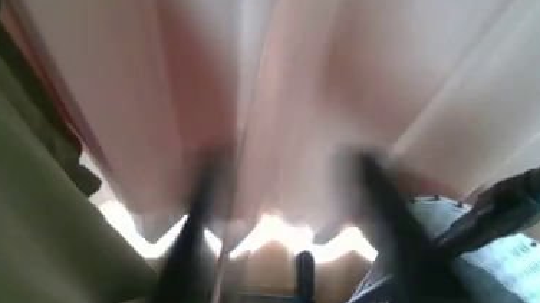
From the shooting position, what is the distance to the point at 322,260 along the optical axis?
3.493 feet

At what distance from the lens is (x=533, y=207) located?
0.967ft

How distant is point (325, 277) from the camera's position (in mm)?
1048

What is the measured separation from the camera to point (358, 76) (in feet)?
1.89

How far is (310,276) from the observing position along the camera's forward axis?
103.3 cm

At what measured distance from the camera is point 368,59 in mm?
550
